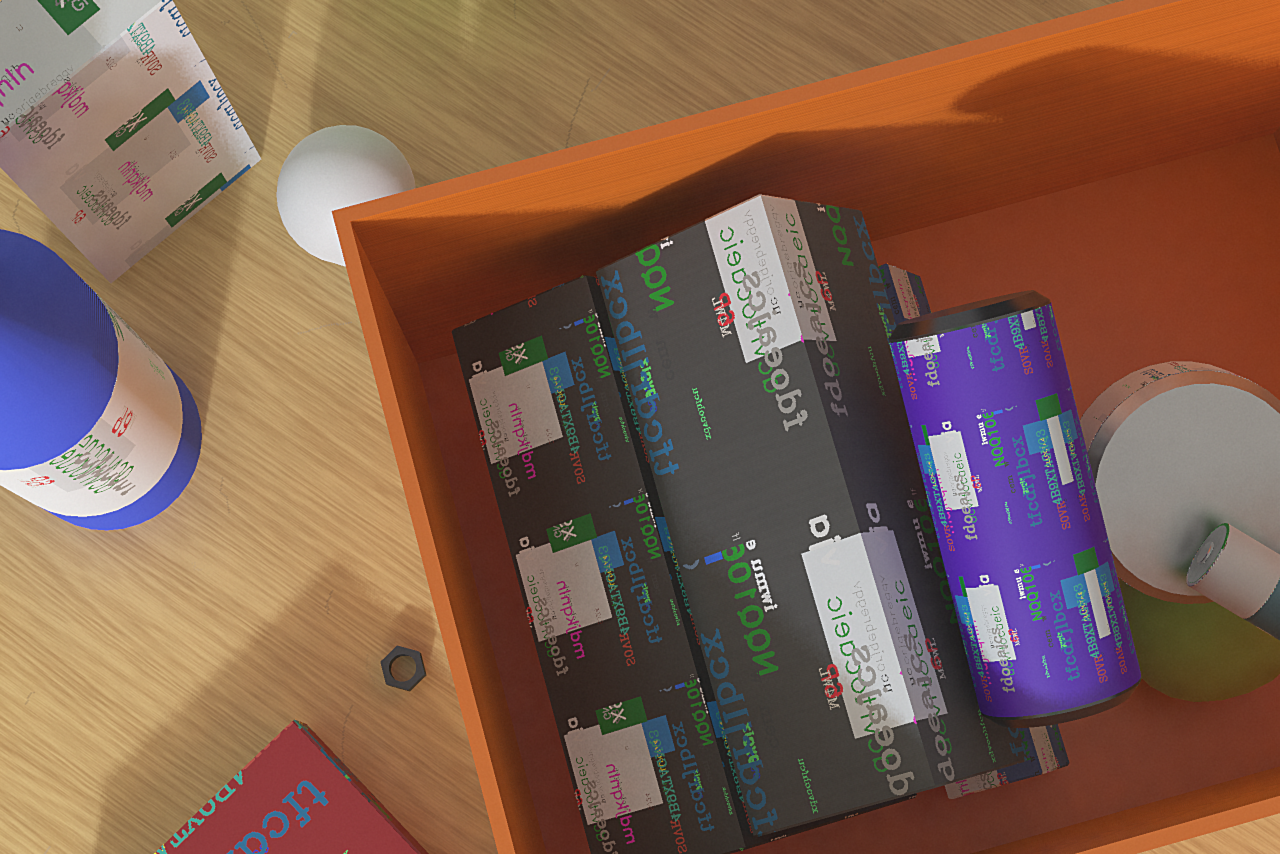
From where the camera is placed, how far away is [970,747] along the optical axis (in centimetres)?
73.8

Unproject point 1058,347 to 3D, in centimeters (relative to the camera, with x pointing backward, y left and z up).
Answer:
(-72.4, -13.3, 2.5)

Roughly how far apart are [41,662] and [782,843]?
0.306 meters

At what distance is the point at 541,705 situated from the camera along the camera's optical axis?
35.97 inches

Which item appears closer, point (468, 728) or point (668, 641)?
point (468, 728)

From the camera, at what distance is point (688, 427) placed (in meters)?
0.763

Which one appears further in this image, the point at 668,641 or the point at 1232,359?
the point at 1232,359

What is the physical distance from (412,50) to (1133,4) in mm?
344

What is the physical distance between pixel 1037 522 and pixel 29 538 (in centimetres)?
43.2

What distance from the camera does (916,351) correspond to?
71.9cm

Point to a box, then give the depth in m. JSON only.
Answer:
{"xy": [799, 510], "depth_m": 0.739}

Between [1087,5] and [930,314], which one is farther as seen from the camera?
[1087,5]

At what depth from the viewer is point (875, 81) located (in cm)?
73.4

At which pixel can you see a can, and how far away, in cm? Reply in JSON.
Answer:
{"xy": [1182, 469], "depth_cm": 81.1}

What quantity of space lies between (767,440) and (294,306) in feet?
0.914

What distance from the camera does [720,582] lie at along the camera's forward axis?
75.6cm

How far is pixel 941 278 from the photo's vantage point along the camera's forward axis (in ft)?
3.101

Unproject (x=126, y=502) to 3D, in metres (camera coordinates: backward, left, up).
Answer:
(-0.887, 0.200, -0.029)

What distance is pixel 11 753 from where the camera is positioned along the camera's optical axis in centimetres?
91.4
